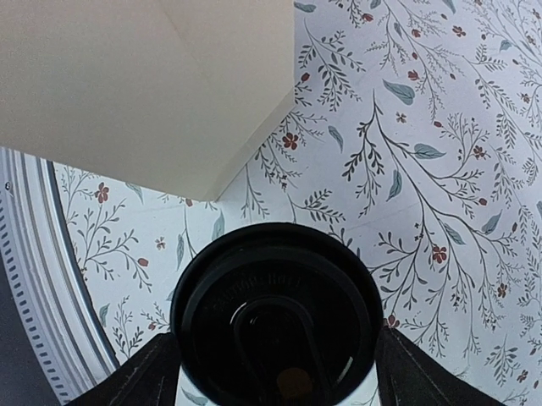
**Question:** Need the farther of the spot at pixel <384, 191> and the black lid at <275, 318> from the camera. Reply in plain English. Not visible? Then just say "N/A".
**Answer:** I think the spot at pixel <384, 191>.

